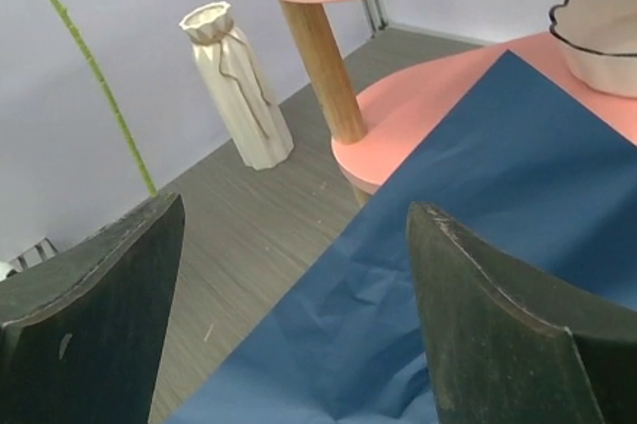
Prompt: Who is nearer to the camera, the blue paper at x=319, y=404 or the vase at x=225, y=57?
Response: the blue paper

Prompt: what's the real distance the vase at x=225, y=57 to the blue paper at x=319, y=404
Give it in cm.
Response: about 43.2 cm

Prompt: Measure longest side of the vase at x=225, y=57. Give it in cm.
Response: about 24.2 cm

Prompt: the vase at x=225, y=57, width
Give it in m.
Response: about 0.075 m

